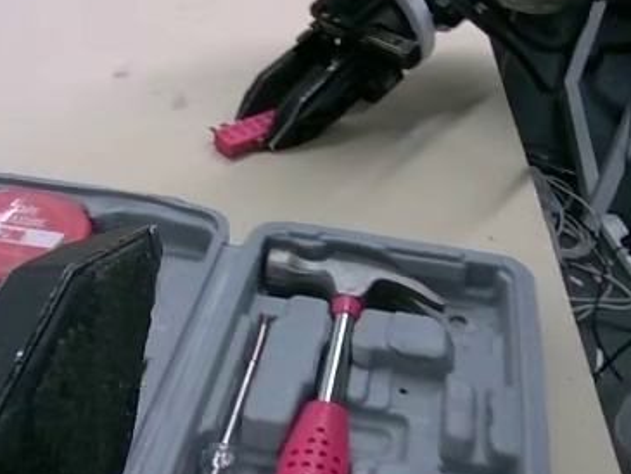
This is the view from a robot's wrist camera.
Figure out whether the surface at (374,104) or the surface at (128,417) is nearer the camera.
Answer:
the surface at (128,417)
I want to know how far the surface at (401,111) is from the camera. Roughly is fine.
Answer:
43 cm
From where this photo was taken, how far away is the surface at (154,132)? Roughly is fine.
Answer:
39 cm
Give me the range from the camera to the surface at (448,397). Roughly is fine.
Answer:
22 cm
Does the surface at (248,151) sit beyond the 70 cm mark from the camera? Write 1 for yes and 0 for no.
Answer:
0
